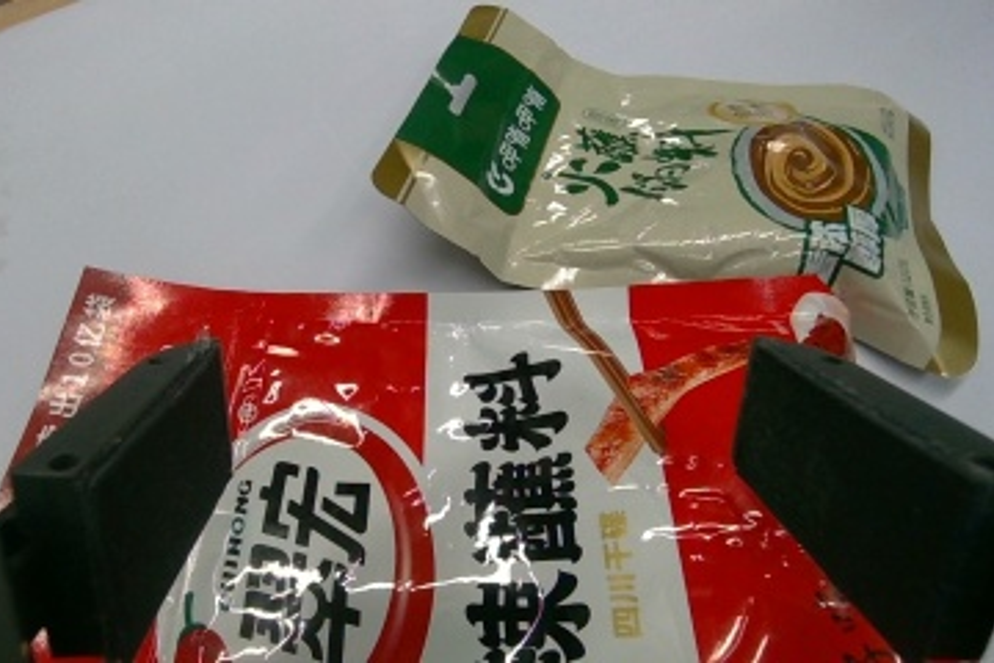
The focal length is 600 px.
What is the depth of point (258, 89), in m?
0.271
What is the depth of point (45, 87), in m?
0.289
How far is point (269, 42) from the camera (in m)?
0.294
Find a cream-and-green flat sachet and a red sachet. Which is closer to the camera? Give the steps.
Cream-and-green flat sachet: at (688, 194), depth ≈ 19.0 cm
Red sachet: at (454, 482), depth ≈ 15.2 cm
Depths: 15.2 < 19.0
Answer: red sachet
